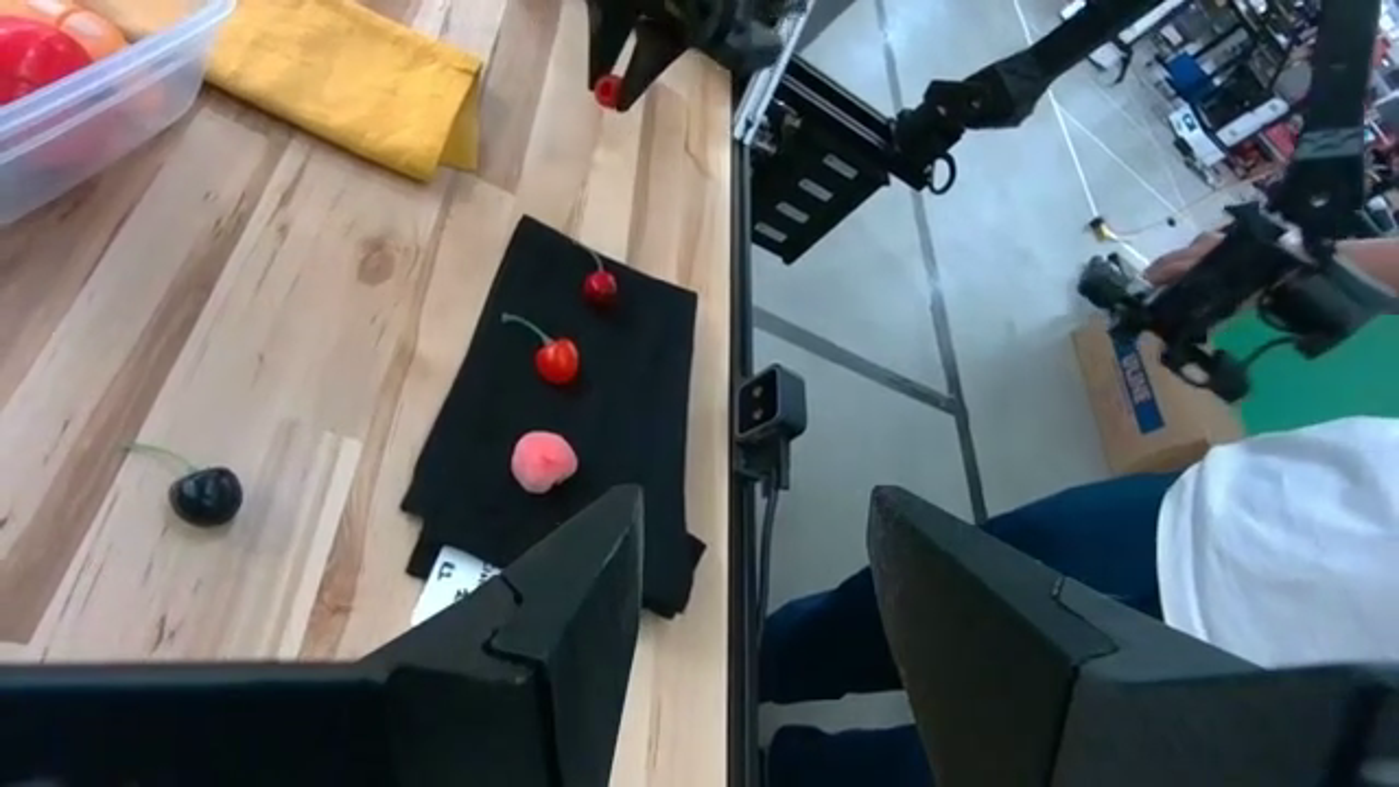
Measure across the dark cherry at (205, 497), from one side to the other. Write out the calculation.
Actual span ≈ 2.4 cm
Edge pixels: (205, 468), (205, 525)
Span in the image = 525 − 468 = 57 px
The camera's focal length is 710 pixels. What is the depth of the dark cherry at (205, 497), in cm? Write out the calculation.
Distance = focal length × actual span ÷ span in the image = 710 × 2.4 ÷ 57 = 29.9 cm
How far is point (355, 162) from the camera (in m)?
0.430
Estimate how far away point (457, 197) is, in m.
0.464
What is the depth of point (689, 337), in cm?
50.3
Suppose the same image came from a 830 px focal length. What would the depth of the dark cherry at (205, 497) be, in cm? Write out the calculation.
Distance = focal length × actual span ÷ span in the image = 830 × 2.4 ÷ 57 = 34.9 cm
